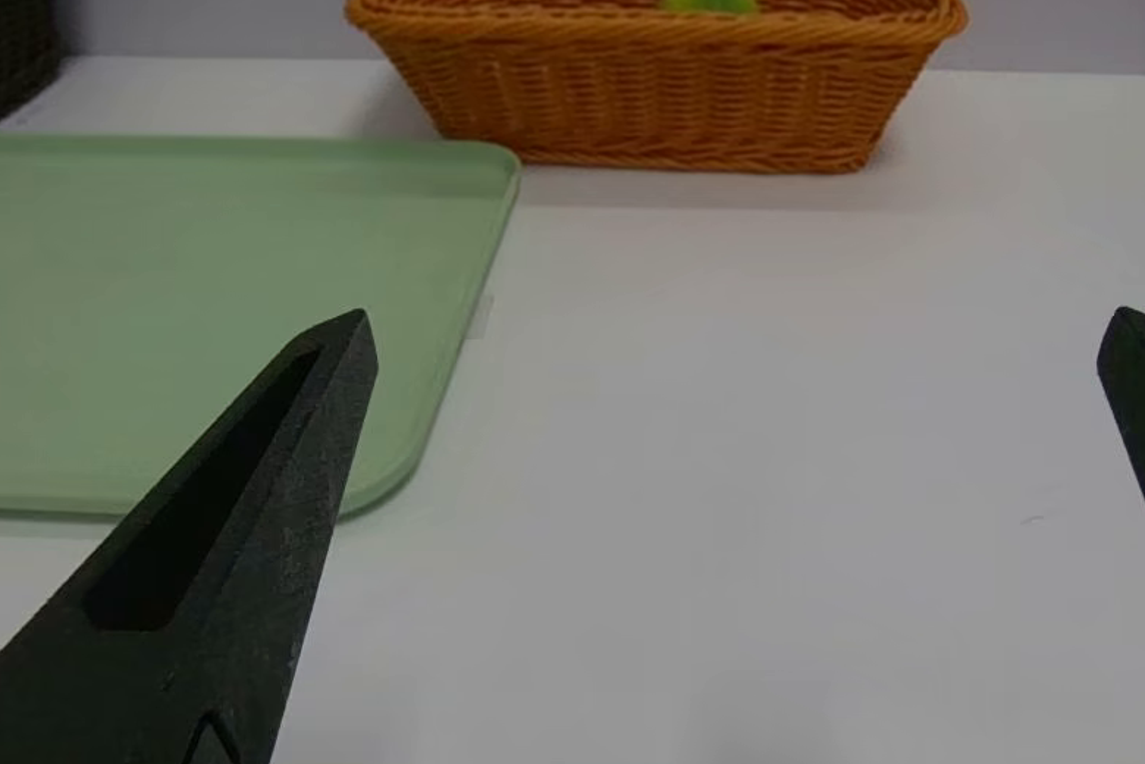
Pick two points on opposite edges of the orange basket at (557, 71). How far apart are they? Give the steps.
Real size ≈ 25.5 cm
Edge pixels: (377, 43), (932, 50)
Size in the image = √((932 − 377)² + (50 − 43)²) = 555 px
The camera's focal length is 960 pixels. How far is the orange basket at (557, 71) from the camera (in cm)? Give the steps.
Distance = focal length × real size ÷ size in the image = 960 × 25.5 ÷ 555 = 44.1 cm
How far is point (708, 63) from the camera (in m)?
0.438
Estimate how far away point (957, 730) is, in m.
0.242
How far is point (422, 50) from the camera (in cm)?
44.3
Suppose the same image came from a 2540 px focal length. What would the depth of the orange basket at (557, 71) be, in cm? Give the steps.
Distance = focal length × real size ÷ size in the image = 2540 × 25.5 ÷ 555 = 116.7 cm
